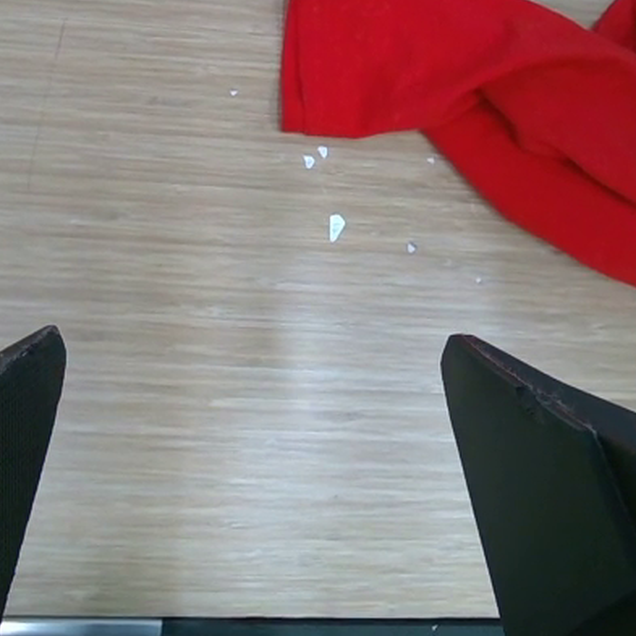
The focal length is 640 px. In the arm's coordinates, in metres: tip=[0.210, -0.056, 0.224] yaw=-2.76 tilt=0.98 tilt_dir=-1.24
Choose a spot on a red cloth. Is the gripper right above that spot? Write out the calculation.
Red cloth: at (604, 135)
Spot straight below the gripper: (231, 338)
Error right in the picture ~ 0.206 m
Error up in the picture ~ 0.113 m
Picture right, in the arm's axes = (cos(yaw), sin(yaw)) = (cos(-2.76), sin(-2.76)) = (-0.928, -0.372)
Picture up, in the arm's axes = (-sin(yaw), cos(yaw)) = (0.372, -0.928)
Move = error right * picture right + error up * picture up = 0.206 * (-0.928, -0.372) + 0.113 * (0.372, -0.928) = (-0.149, -0.181) m
Goal = tip + move = (0.210, -0.056) + (-0.149, -0.181) = (0.061, -0.237) m
Length of the move = sqrt((-0.149)**2 + (-0.181)**2) = 0.234 m
Lined up (within 0.02 m)? 0.234 >= 0.02, so no
